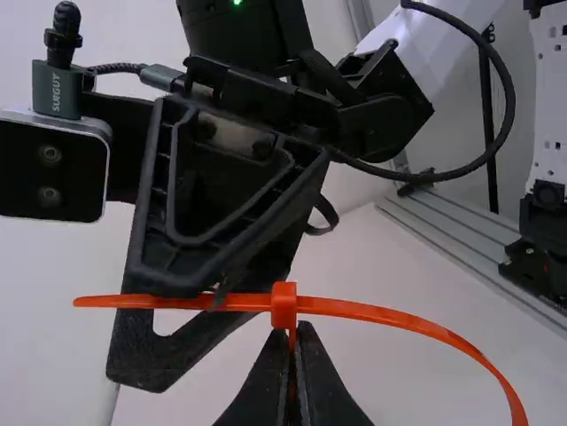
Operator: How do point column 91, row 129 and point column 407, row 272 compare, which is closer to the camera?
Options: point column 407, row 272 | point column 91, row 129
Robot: point column 91, row 129
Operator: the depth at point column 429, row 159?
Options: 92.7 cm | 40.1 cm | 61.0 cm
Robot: 92.7 cm
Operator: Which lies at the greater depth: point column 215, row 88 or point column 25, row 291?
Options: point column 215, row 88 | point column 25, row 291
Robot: point column 25, row 291
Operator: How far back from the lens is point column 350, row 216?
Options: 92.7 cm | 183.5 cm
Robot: 92.7 cm
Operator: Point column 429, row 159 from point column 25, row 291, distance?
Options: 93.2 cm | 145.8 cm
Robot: 93.2 cm
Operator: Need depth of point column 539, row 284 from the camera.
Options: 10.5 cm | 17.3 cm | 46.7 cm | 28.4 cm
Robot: 46.7 cm
